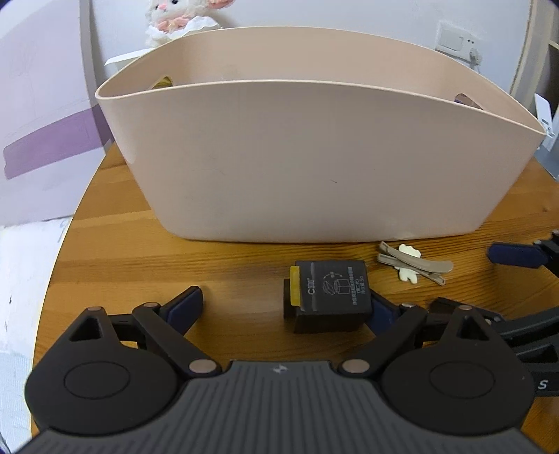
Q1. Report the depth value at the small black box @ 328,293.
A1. Roughly 0.125 m.

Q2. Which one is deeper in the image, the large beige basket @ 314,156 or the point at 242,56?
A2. The point at 242,56.

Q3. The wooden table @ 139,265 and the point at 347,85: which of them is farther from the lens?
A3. The wooden table @ 139,265.

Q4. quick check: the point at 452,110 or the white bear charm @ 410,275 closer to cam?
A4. The point at 452,110.

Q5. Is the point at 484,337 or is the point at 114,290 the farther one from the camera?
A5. The point at 114,290.

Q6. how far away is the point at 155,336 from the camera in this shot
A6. Roughly 0.072 m.

